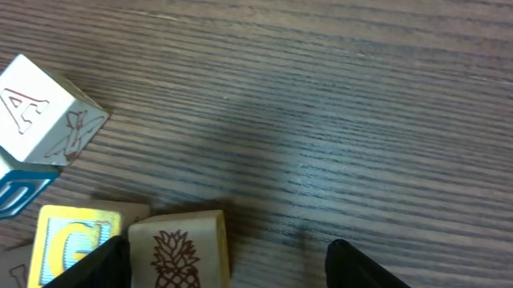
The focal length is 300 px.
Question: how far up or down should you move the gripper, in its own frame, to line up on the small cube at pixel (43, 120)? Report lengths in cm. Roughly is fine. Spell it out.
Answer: up three centimetres

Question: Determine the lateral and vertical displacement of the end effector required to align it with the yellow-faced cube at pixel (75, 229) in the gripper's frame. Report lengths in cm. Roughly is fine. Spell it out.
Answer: left five centimetres, up zero centimetres

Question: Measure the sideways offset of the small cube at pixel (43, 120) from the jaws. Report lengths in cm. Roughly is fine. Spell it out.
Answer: left seven centimetres

